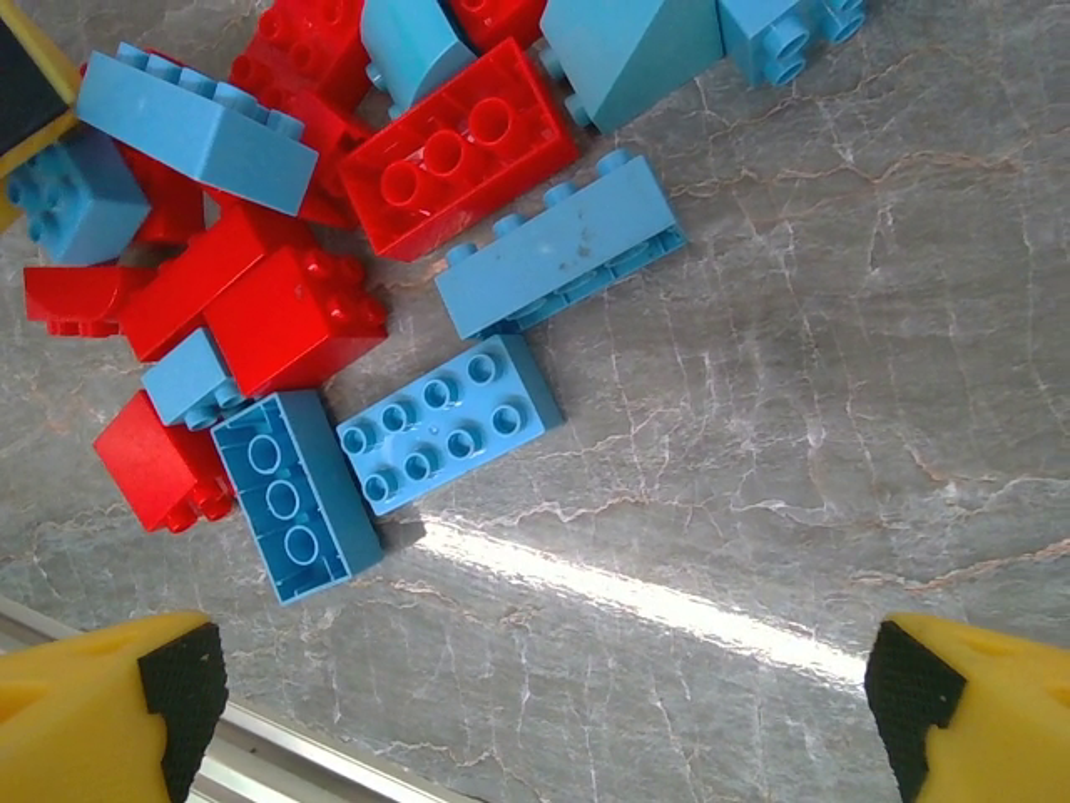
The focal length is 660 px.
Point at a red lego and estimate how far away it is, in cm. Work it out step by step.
Location: (460, 148)
Edges: (356, 214), (551, 93)
Size in the image = √((551 − 356)² + (214 − 93)²) = 229 px
Real size ≈ 6.6 cm
Distance from the camera = focal length × real size / size in the image = 660 × 6.6 / 229 = 19.0 cm
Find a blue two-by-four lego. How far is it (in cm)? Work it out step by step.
Location: (448, 419)
Edges: (353, 468), (543, 373)
Size in the image = √((543 − 353)² + (468 − 373)²) = 212 px
Real size ≈ 6.6 cm
Distance from the camera = focal length × real size / size in the image = 660 × 6.6 / 212 = 20.5 cm
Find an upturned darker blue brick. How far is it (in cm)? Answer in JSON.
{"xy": [301, 494], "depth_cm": 21.0}
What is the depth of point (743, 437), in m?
0.184
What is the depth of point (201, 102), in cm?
15.7
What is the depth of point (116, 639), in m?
0.080
